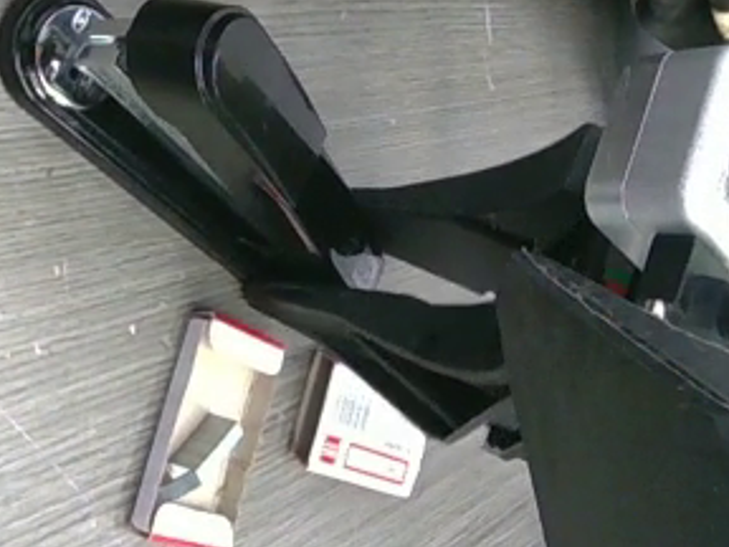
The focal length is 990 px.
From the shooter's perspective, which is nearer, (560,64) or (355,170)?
(355,170)

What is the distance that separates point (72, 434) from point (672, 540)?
8.56 inches

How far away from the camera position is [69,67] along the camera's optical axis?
25.2 centimetres

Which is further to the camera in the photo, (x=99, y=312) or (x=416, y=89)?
(x=416, y=89)

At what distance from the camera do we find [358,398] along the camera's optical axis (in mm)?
377

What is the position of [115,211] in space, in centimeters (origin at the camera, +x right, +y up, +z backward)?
(-7.4, 1.8, -28.9)

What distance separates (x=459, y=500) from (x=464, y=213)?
8.31 inches

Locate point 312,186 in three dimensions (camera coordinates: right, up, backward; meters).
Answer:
(-0.015, 0.024, -0.275)

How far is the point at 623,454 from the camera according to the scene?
0.11 meters

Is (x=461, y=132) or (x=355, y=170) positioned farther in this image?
(x=461, y=132)

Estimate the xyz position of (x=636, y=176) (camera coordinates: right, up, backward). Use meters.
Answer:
(0.052, 0.019, -0.197)

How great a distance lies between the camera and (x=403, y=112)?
0.40 m

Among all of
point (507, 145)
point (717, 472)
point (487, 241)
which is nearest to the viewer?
point (717, 472)

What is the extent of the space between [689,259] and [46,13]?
16.8 cm

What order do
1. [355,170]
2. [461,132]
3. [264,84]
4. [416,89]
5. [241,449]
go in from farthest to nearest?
[461,132]
[416,89]
[355,170]
[241,449]
[264,84]

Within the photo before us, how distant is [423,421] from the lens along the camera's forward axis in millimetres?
325

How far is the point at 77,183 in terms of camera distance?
27.6 centimetres

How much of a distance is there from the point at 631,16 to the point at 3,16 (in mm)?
415

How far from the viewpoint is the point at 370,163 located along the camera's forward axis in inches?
15.29

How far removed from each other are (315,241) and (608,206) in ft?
0.37

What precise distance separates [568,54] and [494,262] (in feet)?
0.84

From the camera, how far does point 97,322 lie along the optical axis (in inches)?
11.35

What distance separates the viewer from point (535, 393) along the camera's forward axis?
0.14 metres
